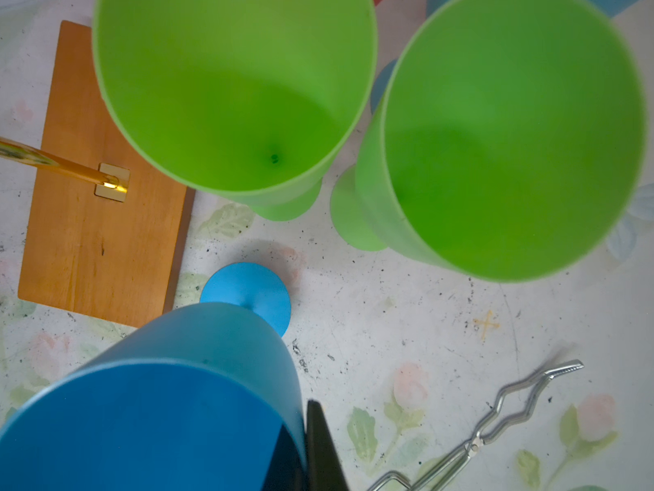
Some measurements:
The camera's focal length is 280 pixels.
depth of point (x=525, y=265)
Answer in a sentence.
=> From the look of it, point (x=525, y=265) is 98 millimeters from the camera.
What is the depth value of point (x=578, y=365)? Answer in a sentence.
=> Point (x=578, y=365) sits 274 millimeters from the camera.
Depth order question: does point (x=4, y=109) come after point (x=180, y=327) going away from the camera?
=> Yes.
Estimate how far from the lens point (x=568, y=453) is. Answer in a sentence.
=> The z-distance from the camera to point (x=568, y=453) is 282 millimeters.
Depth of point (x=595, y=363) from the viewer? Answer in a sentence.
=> The z-distance from the camera to point (x=595, y=363) is 282 millimeters.
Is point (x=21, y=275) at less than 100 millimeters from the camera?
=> No.
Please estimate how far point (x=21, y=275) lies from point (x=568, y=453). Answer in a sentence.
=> Between point (x=21, y=275) and point (x=568, y=453), the distance is 524 millimeters.
